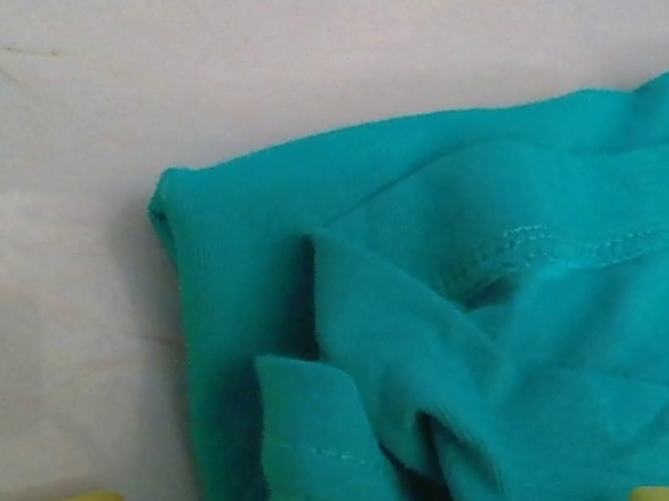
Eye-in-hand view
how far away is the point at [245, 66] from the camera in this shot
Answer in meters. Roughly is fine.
0.12 m
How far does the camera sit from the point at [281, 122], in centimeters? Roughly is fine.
12 cm
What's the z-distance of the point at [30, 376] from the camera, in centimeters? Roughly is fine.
9 cm
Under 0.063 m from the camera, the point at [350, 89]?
no
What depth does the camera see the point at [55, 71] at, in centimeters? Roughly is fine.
10 cm
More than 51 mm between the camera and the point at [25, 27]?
yes
